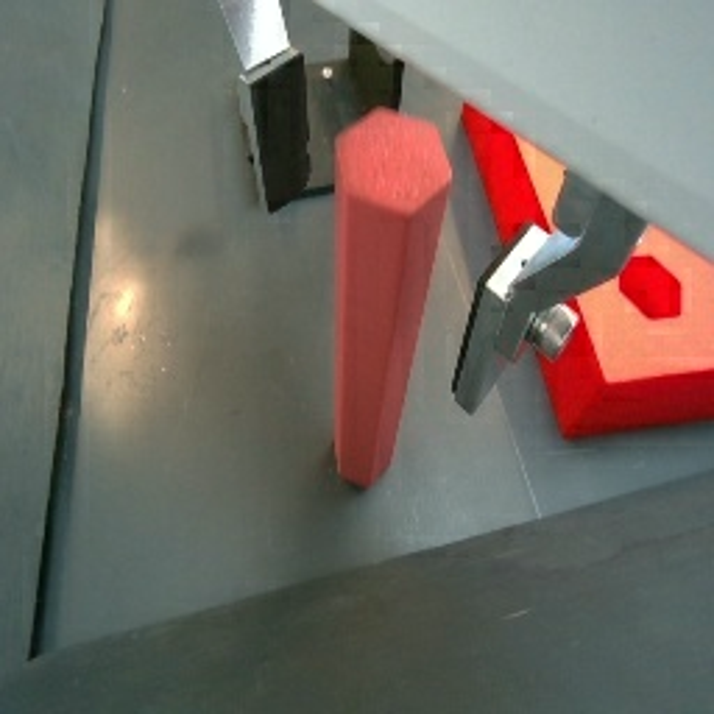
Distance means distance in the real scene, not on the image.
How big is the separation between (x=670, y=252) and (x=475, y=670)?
8.18 inches

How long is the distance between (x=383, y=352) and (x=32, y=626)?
188 millimetres

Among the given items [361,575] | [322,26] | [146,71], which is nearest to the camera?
[361,575]

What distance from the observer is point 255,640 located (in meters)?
0.178

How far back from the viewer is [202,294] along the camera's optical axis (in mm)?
284

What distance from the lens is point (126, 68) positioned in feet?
1.259

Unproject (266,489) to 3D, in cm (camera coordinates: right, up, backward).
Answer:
(-4.4, -5.3, -23.3)

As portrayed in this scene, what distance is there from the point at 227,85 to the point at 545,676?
1.272 feet

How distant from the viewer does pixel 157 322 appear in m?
0.275

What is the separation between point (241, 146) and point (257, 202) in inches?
1.98

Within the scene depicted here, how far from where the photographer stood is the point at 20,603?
0.642 ft

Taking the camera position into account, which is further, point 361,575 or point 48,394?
point 48,394

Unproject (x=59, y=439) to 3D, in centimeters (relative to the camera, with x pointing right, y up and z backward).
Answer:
(-16.2, -3.5, -24.1)

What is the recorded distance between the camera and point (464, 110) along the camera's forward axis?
360mm

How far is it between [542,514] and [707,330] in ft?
0.358

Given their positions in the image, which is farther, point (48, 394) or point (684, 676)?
point (48, 394)

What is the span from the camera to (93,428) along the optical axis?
245 millimetres

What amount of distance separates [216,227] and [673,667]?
0.980 feet

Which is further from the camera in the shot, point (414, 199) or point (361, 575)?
point (361, 575)

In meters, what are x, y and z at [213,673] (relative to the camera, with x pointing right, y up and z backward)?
(-0.052, -0.091, -0.166)

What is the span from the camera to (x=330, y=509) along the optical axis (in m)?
0.230

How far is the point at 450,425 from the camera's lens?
25.1 centimetres

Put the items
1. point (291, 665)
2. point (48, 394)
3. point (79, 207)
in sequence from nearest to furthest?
point (291, 665)
point (48, 394)
point (79, 207)
